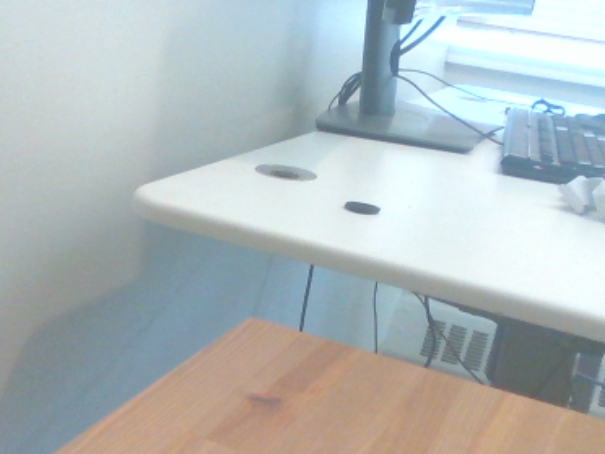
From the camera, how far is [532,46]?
7.016 feet

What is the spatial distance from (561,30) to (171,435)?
1.684 meters

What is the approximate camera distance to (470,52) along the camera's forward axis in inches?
85.88

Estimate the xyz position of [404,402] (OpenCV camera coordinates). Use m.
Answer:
(0.074, 0.129, 0.734)

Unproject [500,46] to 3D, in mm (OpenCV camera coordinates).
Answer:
(423, -389, 2163)

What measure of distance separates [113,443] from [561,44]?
1723 mm

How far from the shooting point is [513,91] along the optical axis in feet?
7.130

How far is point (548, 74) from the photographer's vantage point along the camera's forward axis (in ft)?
7.026

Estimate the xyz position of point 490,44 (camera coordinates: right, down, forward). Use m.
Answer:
(0.403, -0.394, 2.169)

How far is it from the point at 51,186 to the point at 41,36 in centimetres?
15.2

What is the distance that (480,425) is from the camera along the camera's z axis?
0.716 meters

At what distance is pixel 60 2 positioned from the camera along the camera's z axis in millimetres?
902

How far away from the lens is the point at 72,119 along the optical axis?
3.165ft

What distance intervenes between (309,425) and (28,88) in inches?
16.69

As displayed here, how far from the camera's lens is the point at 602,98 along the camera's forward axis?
212.0 cm

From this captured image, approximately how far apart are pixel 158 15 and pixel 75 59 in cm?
15.0

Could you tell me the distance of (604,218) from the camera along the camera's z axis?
1.175 m

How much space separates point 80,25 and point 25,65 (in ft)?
0.281
